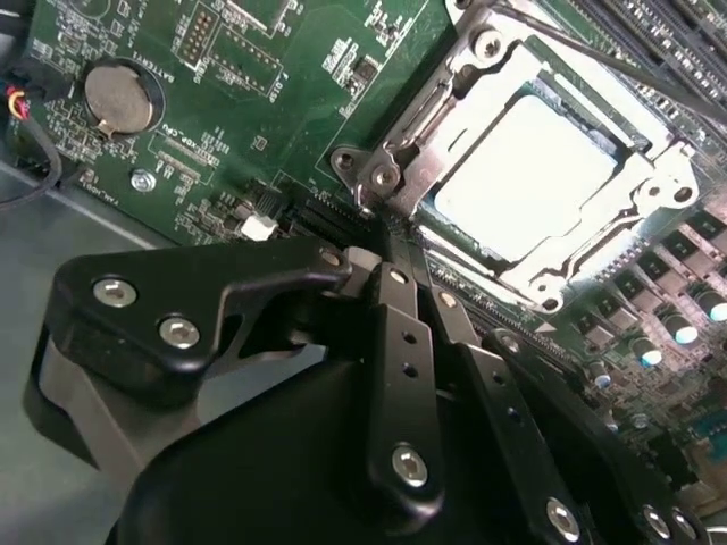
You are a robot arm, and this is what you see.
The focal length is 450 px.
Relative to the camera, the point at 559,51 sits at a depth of 12.2 cm.
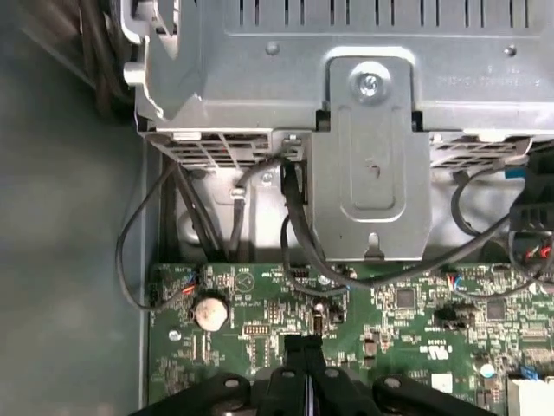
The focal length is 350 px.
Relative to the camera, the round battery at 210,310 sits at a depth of 21.0 cm.
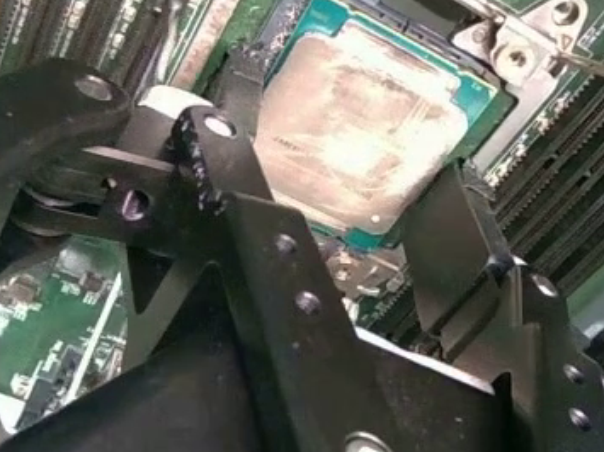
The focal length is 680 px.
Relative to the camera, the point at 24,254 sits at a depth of 9.6 cm.
